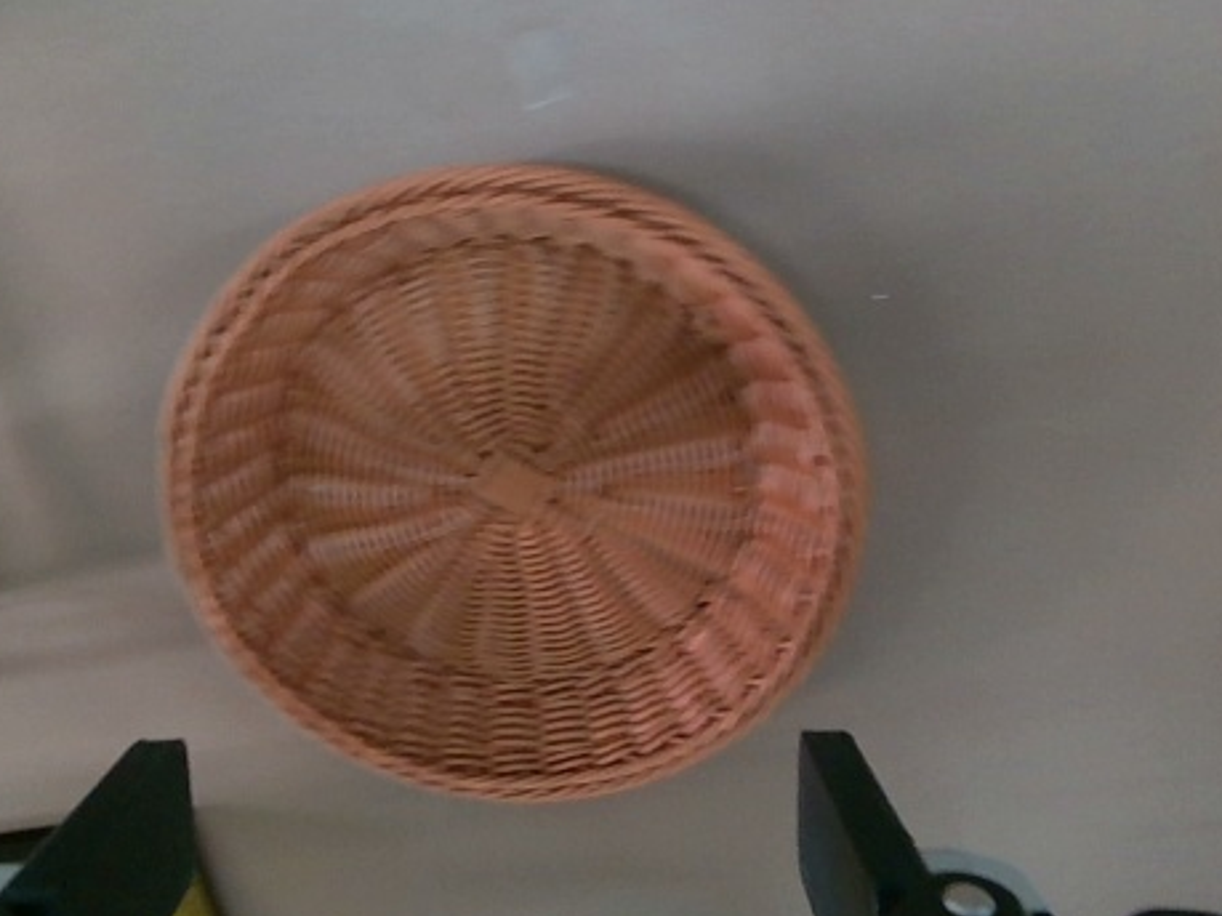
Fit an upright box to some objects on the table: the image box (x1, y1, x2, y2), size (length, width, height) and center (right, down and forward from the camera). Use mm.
1. brown wicker basket: [165, 165, 865, 799]; [284, 281, 58]; [-42, 13, 461] mm

